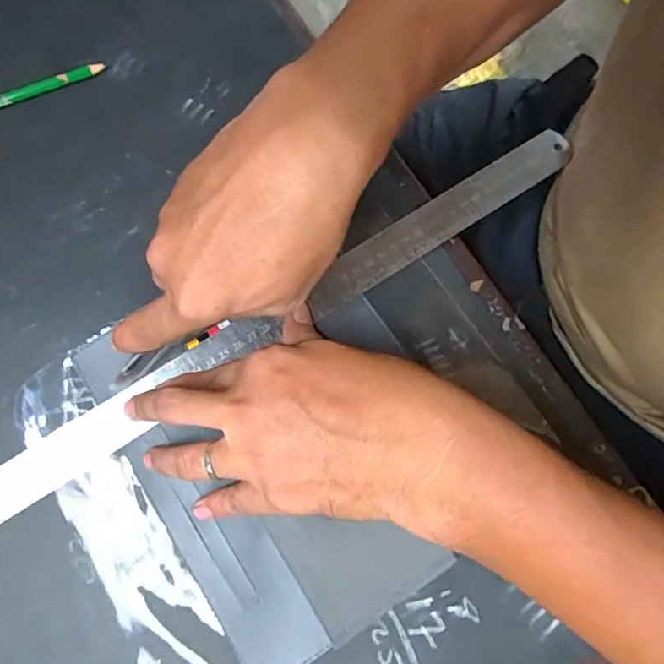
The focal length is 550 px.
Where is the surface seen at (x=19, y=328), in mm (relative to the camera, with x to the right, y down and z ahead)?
(-196, -2, 321)

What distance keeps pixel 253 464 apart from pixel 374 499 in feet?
0.19

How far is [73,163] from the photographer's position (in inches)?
13.66

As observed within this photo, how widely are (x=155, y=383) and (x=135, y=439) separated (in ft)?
0.11

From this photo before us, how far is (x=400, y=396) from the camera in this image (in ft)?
0.79

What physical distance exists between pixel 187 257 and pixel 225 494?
0.438 feet

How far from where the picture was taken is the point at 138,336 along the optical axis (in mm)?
276

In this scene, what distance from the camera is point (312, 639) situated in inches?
12.19

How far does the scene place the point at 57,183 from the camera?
34.3 centimetres

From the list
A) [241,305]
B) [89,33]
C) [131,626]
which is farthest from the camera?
[89,33]

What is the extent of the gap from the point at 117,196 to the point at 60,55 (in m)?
0.12

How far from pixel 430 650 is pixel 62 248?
320 millimetres

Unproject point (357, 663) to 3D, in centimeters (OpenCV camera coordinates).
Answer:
(1.2, 17.7, 31.3)

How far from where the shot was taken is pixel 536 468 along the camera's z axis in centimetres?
23.2

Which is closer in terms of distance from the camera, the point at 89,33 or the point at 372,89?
the point at 372,89

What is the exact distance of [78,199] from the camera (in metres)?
0.34

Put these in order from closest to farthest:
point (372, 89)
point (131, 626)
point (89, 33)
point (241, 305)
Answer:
point (372, 89) < point (241, 305) < point (131, 626) < point (89, 33)

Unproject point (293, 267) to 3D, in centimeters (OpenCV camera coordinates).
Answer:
(-1.7, -2.8, 23.1)

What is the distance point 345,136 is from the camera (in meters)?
0.21

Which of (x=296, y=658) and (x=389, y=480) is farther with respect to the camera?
(x=296, y=658)

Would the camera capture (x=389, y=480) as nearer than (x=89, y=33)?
Yes

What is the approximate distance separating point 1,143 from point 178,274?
0.720ft

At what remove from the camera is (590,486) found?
234mm
